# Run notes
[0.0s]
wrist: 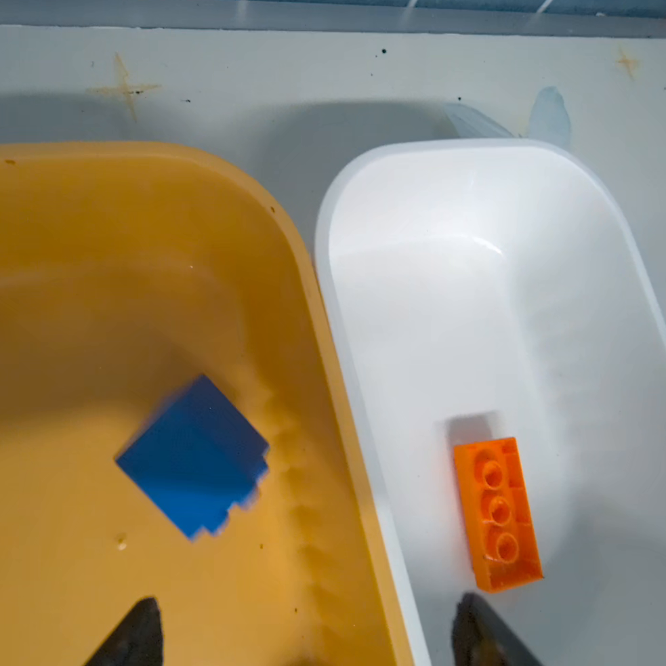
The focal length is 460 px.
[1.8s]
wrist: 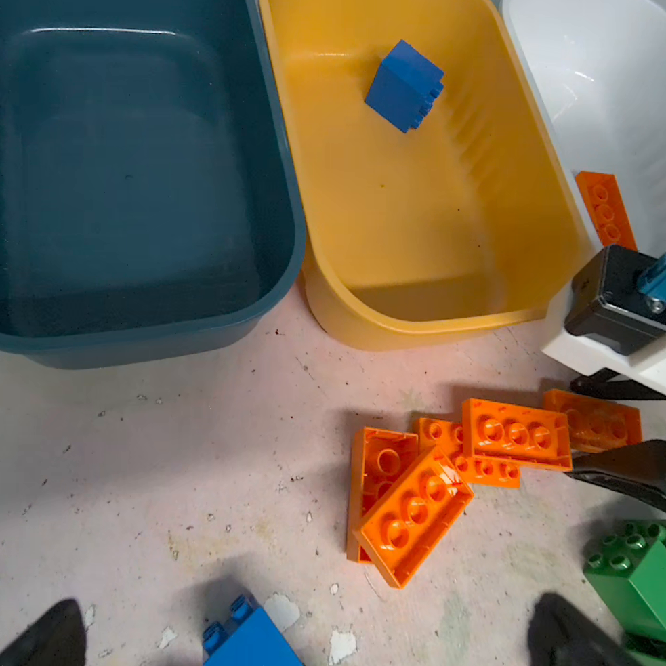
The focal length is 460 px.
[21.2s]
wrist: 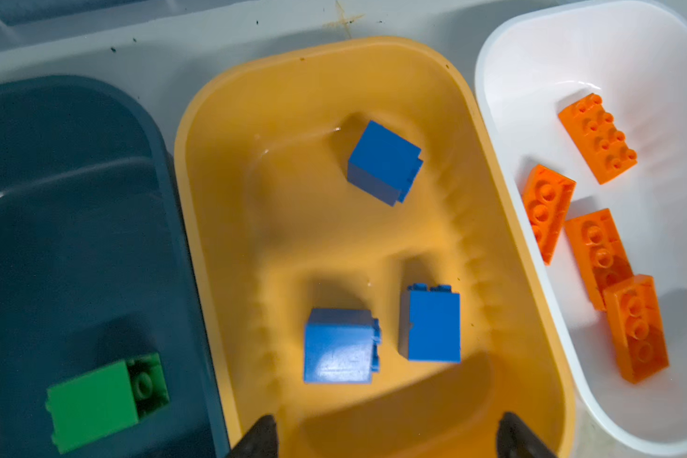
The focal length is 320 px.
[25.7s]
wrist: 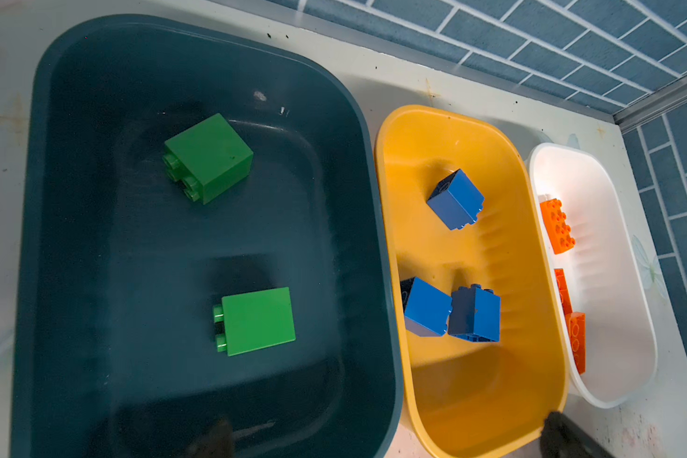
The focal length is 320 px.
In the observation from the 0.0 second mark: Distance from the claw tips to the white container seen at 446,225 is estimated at 0.196 m.
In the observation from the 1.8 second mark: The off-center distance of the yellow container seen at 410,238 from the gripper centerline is 0.075 m to the right.
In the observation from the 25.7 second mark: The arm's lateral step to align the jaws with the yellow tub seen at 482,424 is 0.079 m to the right.
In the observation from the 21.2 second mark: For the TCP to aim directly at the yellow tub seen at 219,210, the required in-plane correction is 0.094 m to the left and 0.021 m up.
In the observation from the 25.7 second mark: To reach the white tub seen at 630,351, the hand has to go right.
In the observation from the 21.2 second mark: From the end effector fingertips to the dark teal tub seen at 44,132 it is 0.239 m.
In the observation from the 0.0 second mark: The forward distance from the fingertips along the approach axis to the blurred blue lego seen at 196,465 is 0.062 m.
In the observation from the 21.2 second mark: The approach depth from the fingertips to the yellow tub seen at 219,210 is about 0.111 m.
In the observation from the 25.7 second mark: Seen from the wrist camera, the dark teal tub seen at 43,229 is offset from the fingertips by 0.140 m to the left.
